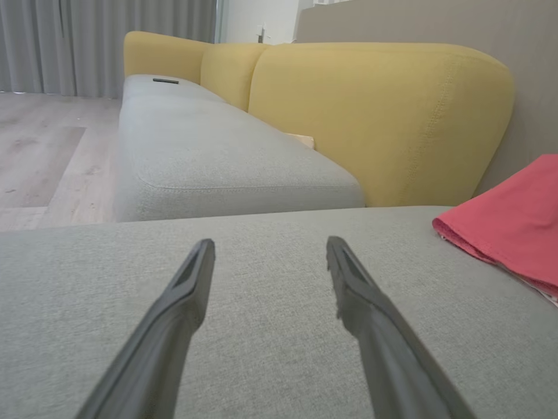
**Relative to pixel (497, 253), how far back does pixel (380, 112) sit?**
399 millimeters

**How far is pixel (125, 279) from where the picture was taken?**
218 millimeters

**Pick the nearer of pixel (52, 299) and pixel (343, 97).**
pixel (52, 299)

**Q: distance between pixel (192, 149) and pixel (343, 97)?**
496 millimeters

**Range to pixel (412, 147)?**
671 millimeters

**How far does pixel (192, 149) lie from the point of view of this shot?**
625 millimeters

